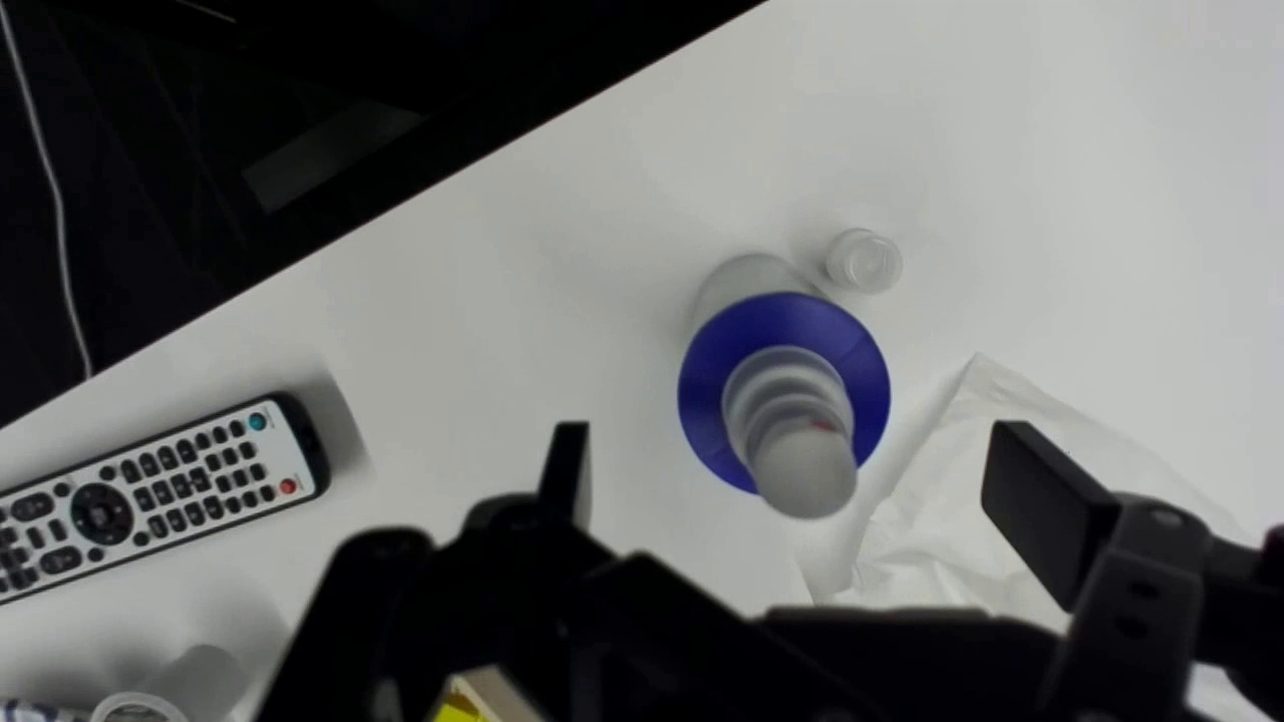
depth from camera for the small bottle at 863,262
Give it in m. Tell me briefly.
In this image, the depth of the small bottle at 863,262 is roughly 0.283 meters.
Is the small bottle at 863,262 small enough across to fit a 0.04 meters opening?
yes
